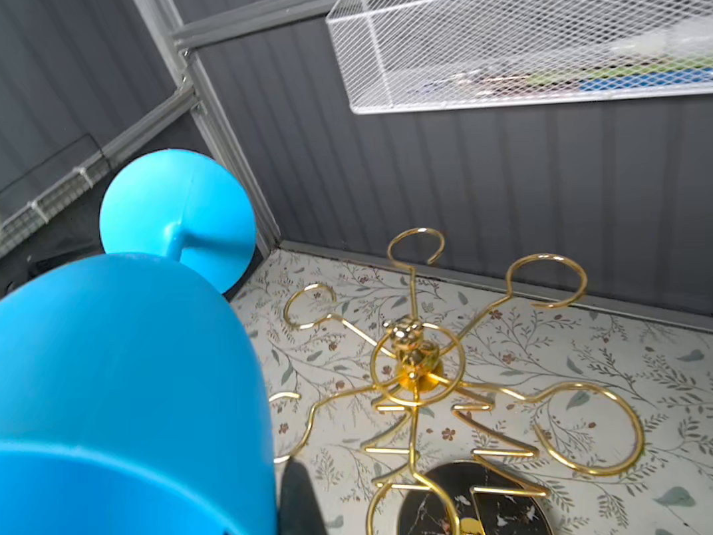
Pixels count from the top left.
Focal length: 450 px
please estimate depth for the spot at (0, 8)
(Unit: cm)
The spot at (0, 8) sits about 55.5 cm away.

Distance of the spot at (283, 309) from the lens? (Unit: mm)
874 mm from the camera.

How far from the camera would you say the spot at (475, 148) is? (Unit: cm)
Depth: 65.2 cm.

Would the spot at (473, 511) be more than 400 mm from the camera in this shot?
yes

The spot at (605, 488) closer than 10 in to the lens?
no

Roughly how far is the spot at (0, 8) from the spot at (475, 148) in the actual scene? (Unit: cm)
The distance is about 71.4 cm.

